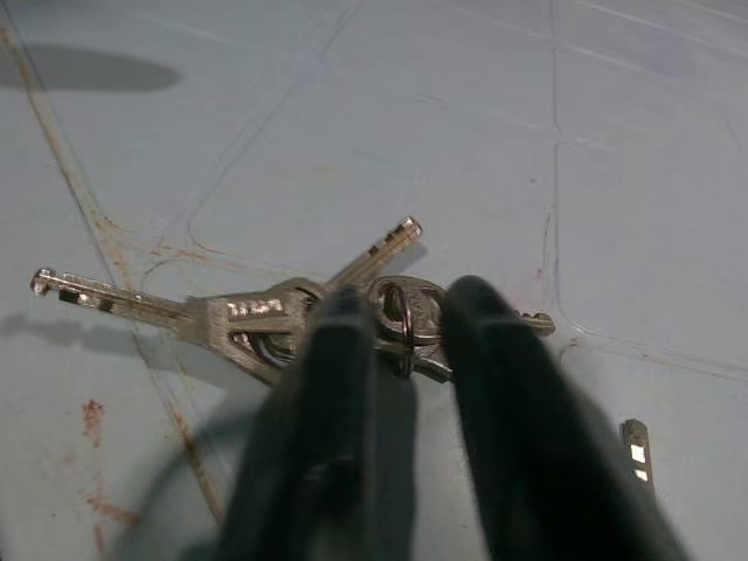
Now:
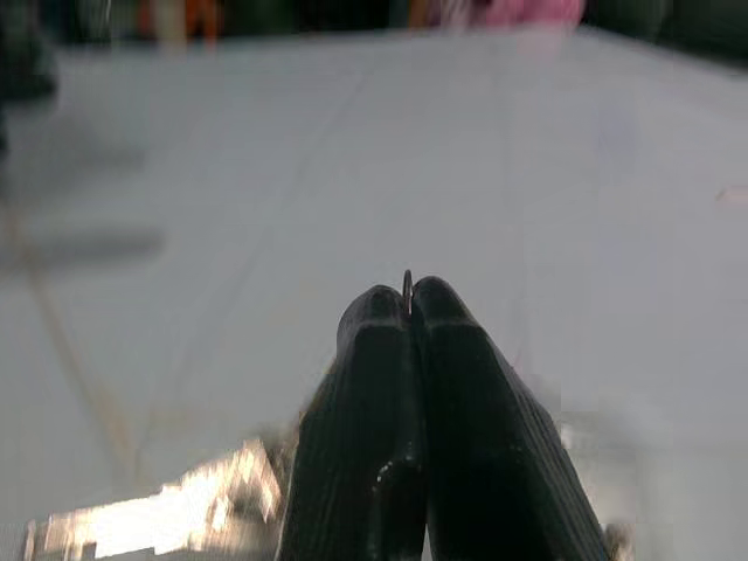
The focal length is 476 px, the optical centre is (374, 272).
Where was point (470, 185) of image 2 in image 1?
[527, 65]
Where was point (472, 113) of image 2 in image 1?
out of view
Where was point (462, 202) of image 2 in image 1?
[518, 80]
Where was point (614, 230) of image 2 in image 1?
[673, 140]
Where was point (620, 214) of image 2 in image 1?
[680, 125]
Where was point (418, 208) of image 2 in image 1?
[472, 76]
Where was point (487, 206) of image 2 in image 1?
[545, 89]
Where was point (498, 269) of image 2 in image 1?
[552, 153]
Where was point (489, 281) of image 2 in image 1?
[542, 162]
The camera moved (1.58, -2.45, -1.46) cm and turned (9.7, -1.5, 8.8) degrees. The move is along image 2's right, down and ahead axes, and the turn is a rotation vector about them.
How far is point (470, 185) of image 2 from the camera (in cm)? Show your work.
In image 1: (527, 65)
Lens distortion: small
Without the rotation = (527, 65) rotated by (-9.7, 1.5, -8.8) degrees = (505, 133)
Disparity in y = 133 - 185 = -52 px
Pixels from centre = 133 - 272 = -139 px
Depth = (focal length · move down - pixels from centre · move ahead) / disparity = (476 · (-2.45) - (-139) · (-1.46)) / (-52) = (-1166.2 - 202.94) / (-52) = -1369.14 / (-52) = 26.3 cm
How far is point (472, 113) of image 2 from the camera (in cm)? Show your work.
In image 1: out of view, so can't triangulate
Depth ≈ 35.3 cm
